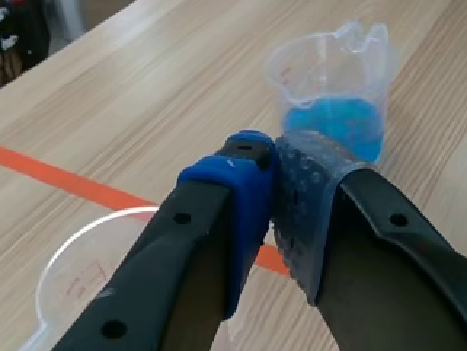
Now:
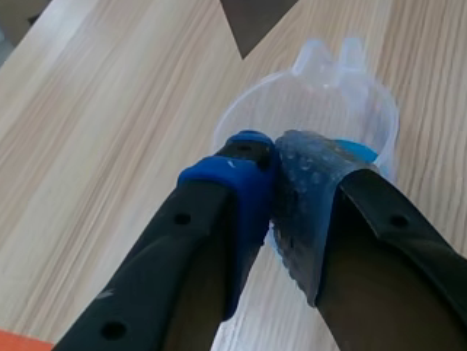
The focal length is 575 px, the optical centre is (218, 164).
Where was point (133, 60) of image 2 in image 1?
[214, 35]
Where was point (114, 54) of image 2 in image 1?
[200, 28]
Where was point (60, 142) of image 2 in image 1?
[143, 73]
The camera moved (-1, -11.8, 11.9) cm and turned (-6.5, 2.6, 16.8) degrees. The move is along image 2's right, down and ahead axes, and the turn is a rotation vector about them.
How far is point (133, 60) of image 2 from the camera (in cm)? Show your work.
Match in image 1: (214, 35)
Lens distortion: small
Corrected for the turn = (214, 35) rotated by (6.5, -2.6, -16.8) degrees = (139, -24)
Shift in y = -24 - 60 = -84 px
Pixels from centre = -24 - 164 = -188 px
Depth = (focal length · move down - pixels from centre · move ahead) / shift = (575 · (-11.8) - (-188) · 11.9) / (-84) = (-6785 - (-2237.2)) / (-84) = -4547.8 / (-84) = 54.1 cm
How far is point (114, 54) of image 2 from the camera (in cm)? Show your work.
Match in image 1: (200, 28)
Lens distortion: small
Corrected for the turn = (200, 28) rotated by (6.5, -2.6, -16.8) degrees = (123, -27)
Shift in y = -27 - 54 = -81 px
Pixels from centre = -27 - 164 = -191 px
Depth = (focal length · move down - pixels from centre · move ahead) / shift = (575 · (-11.8) - (-191) · 11.9) / (-81) = (-6785 - (-2272.9)) / (-81) = -4512.1 / (-81) = 55.7 cm
